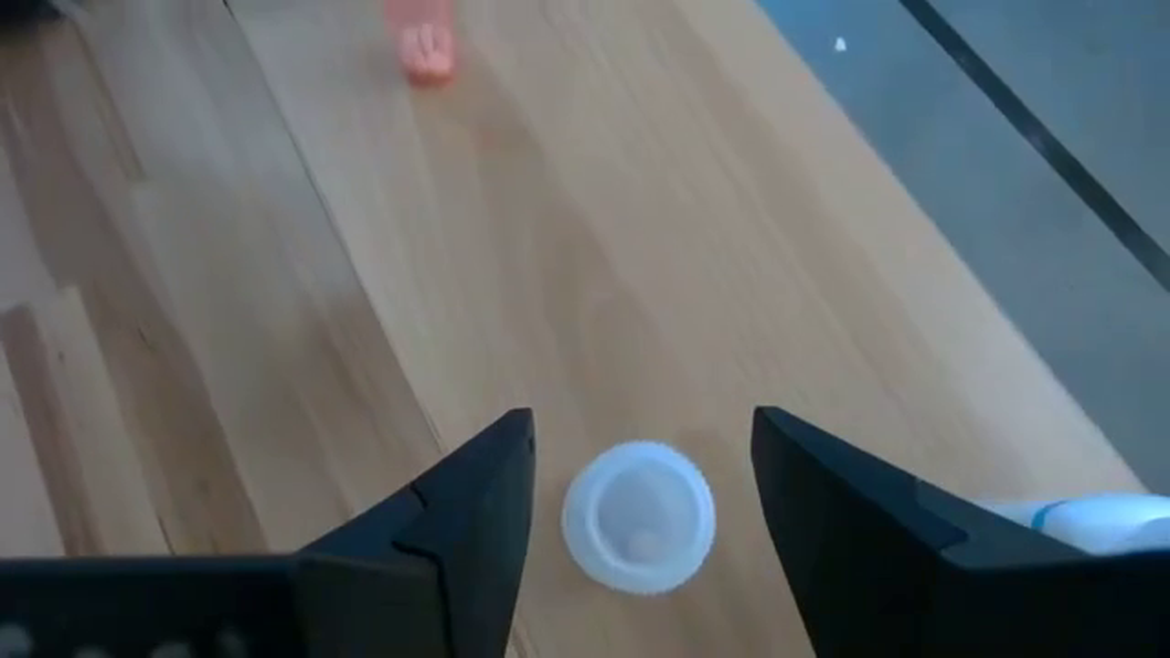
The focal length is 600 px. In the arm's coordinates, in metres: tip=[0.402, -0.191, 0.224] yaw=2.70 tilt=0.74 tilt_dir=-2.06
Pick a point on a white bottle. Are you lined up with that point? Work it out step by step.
White bottle: pixel (1110, 523)
Where the gripper would land if lowered straight down: (621, 486)
Gap right in the picture ~ 0.098 m
Gap up in the picture ~ -0.015 m
Picture right, in the arm's axes = (cos(yaw), sin(yaw)) = (cos(2.70), sin(2.70)) = (-0.904, 0.427)
Picture up, in the arm's axes = (-sin(yaw), cos(yaw)) = (-0.427, -0.904)
Move = gap right * picture right + gap up * picture up = 0.098 * (-0.904, 0.427) + (-0.015) * (-0.427, -0.904) = (-0.082, 0.055) m
Goal = tip + move = (0.402, -0.191) + (-0.082, 0.055) = (0.320, -0.136) m
Distance to move = sqrt((-0.082)**2 + 0.055**2) = 0.099 m
Lined up (within 0.02 m)? 0.099 >= 0.02, so no
